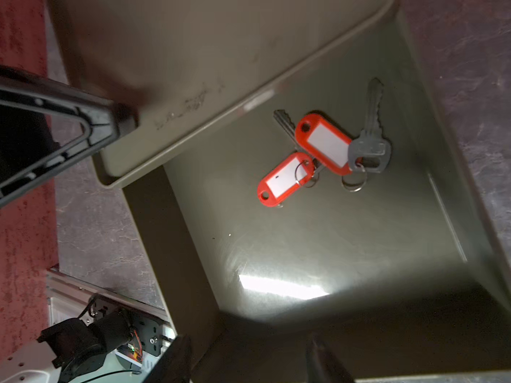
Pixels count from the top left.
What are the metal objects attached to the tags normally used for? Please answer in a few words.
Opening locks

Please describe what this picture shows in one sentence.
The picture shows an open, greyish-green box containing keys with red tags, with parts of robotic equipment visible at the left edge.

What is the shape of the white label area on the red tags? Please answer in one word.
Rectangular

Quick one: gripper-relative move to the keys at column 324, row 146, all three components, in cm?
right by 5.4 cm, up by 5.1 cm, forward by 10.7 cm

